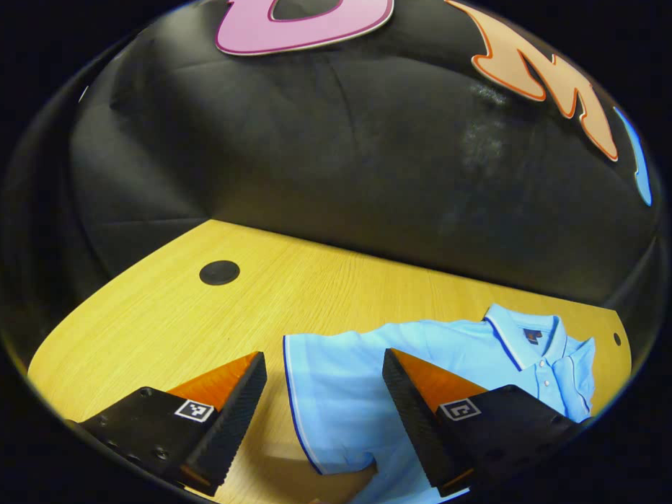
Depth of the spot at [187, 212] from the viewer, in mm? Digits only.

358

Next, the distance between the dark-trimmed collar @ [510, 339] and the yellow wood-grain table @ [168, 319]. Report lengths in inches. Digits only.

14.9

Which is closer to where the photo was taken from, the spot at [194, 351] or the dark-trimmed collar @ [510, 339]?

spot at [194, 351]

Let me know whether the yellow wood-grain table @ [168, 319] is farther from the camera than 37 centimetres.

nope

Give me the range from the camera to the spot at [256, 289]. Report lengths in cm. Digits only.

24.5

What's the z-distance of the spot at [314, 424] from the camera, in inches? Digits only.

4.7

